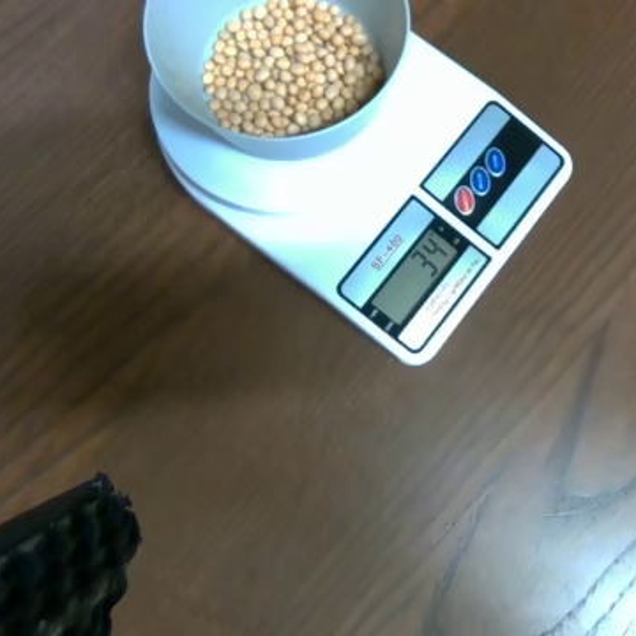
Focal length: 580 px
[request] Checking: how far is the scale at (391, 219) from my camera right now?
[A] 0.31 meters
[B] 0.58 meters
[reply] [A]
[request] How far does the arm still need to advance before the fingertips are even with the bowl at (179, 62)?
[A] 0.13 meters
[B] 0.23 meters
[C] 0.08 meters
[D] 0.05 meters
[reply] [B]
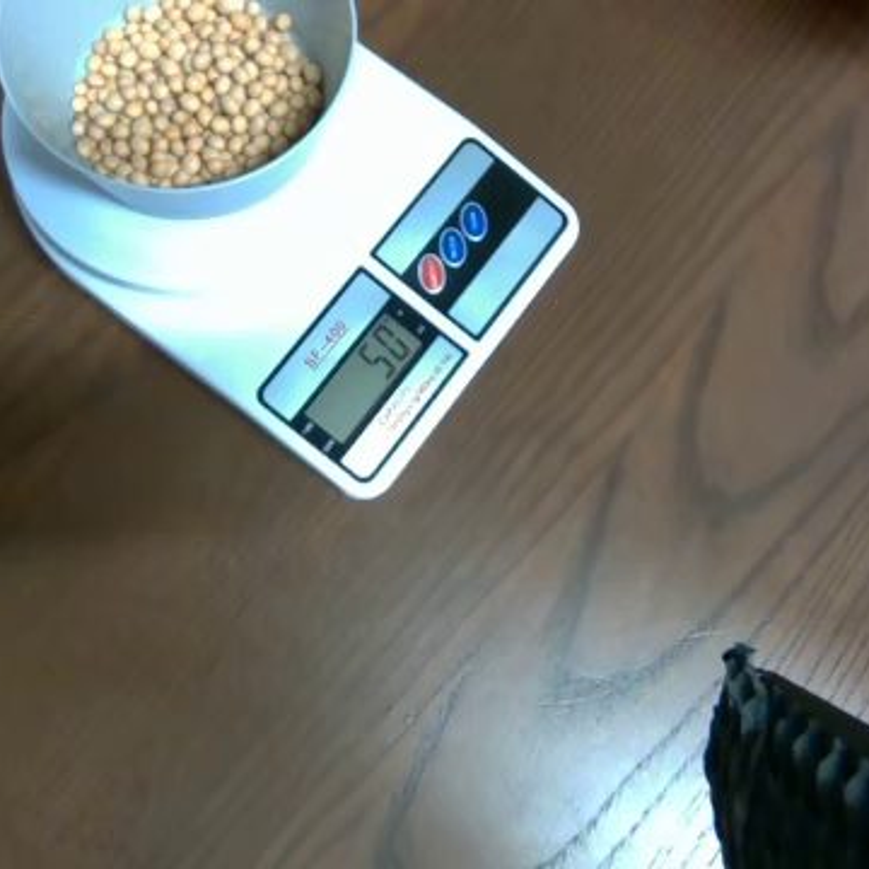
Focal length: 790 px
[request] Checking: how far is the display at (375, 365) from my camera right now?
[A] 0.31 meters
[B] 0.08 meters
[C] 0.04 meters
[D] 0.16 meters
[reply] [A]
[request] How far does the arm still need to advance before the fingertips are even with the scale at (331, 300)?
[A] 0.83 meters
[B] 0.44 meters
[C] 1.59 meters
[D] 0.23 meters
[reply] [D]
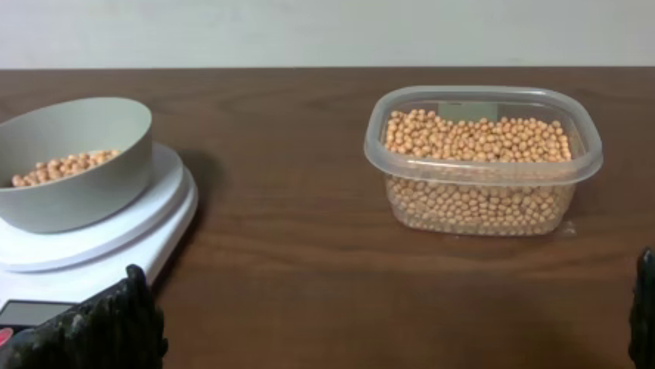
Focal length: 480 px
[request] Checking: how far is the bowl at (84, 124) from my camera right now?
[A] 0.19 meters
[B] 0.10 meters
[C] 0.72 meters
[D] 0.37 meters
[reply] [D]
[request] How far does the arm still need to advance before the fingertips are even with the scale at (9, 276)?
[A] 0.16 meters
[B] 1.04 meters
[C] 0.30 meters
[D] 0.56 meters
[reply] [A]
